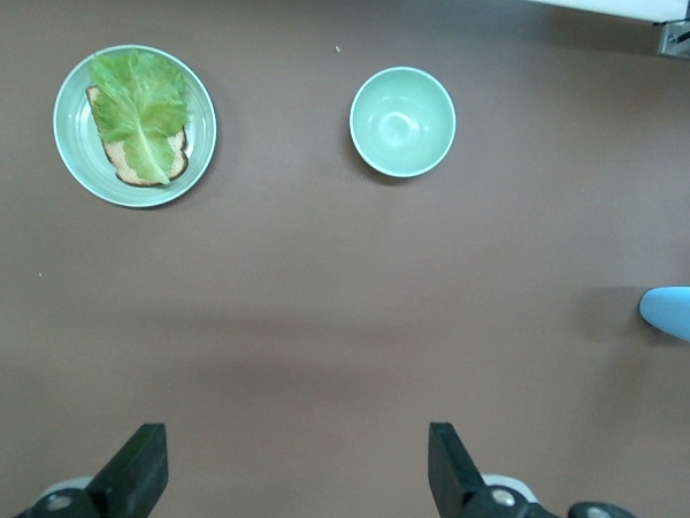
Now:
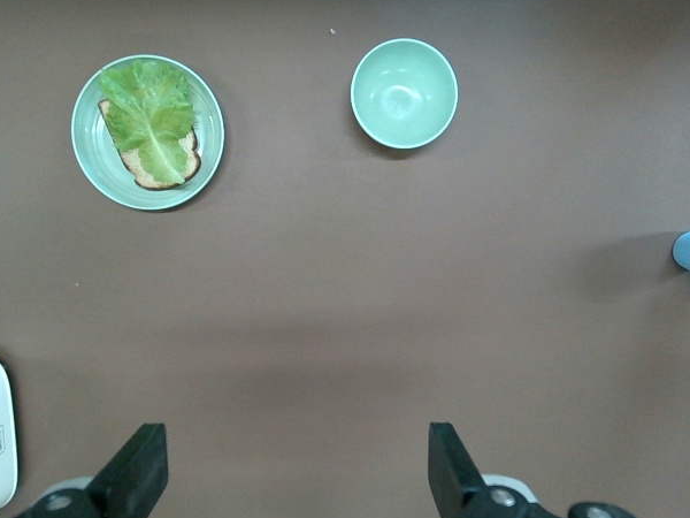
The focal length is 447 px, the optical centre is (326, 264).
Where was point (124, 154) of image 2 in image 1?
[108, 145]
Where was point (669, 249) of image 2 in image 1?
[637, 303]
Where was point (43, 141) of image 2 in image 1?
[21, 119]
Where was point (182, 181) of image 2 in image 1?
[166, 181]
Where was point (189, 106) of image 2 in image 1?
[182, 105]
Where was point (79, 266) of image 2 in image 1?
[45, 256]
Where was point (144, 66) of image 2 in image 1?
[140, 57]
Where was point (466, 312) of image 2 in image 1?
[438, 345]
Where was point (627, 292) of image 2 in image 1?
[593, 341]
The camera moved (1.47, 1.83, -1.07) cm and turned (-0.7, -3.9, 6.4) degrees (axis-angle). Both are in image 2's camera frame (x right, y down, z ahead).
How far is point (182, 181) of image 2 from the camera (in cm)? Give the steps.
Match in image 1: (166, 181)
Lens distortion: small
Corrected for the turn = (166, 181) rotated by (0.7, 3.9, -6.4) degrees = (191, 194)
Shift in y = 194 - 181 = 13 px
Pixels from centre = 194 - 264 = -70 px
Depth = (focal length * move down - pixels from centre * move ahead) / shift = (447 * 1.83 - (-70) * (-1.07)) / 13 = (818.01 - 74.9) / 13 = 743.11 / 13 = 57.2 cm
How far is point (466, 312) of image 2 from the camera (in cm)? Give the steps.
Match in image 1: (438, 345)
Lens distortion: small
Corrected for the turn = (438, 345) rotated by (0.7, 3.9, -6.4) degrees = (479, 326)
Shift in y = 326 - 312 = 14 px
Pixels from centre = 326 - 264 = 62 px
Depth = (focal length * move down - pixels from centre * move ahead) / shift = (447 * 1.83 - 62 * (-1.07)) / 14 = (818.01 - (-66.34)) / 14 = 884.35 / 14 = 63.2 cm
